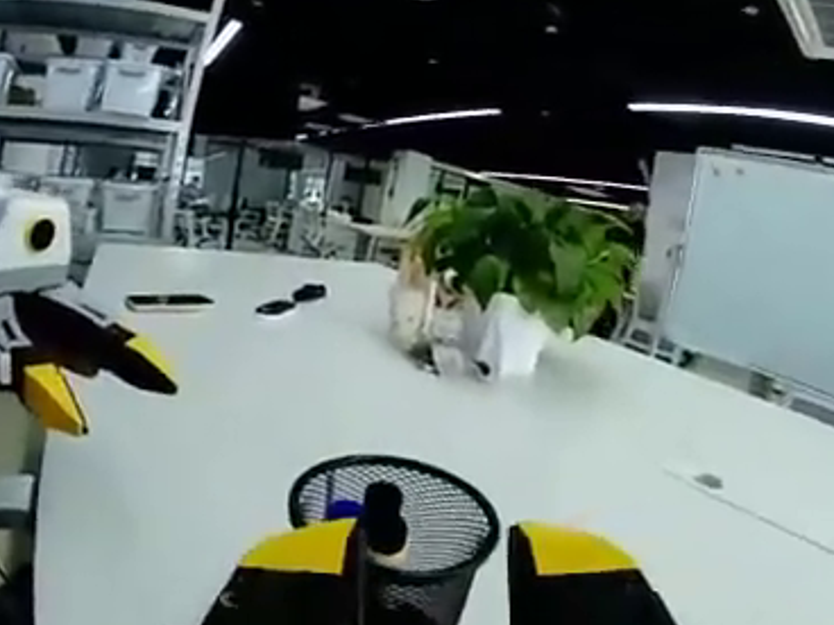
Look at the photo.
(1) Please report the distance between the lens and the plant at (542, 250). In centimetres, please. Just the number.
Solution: 66.3
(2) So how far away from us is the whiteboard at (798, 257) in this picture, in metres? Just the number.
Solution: 0.979
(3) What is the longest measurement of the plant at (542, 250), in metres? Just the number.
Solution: 0.361
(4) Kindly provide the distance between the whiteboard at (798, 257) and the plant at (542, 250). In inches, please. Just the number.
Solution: 35.6
